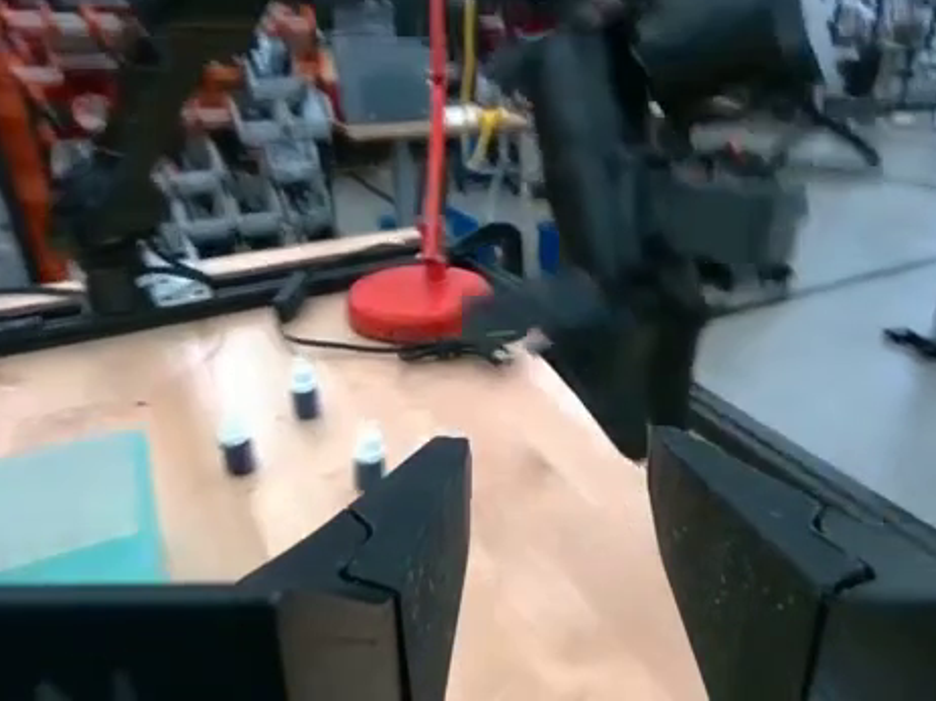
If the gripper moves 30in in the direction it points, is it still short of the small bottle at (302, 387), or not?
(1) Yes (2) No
2
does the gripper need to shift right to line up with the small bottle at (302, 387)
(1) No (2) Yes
1
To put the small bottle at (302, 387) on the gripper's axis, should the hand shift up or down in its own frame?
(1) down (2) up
1
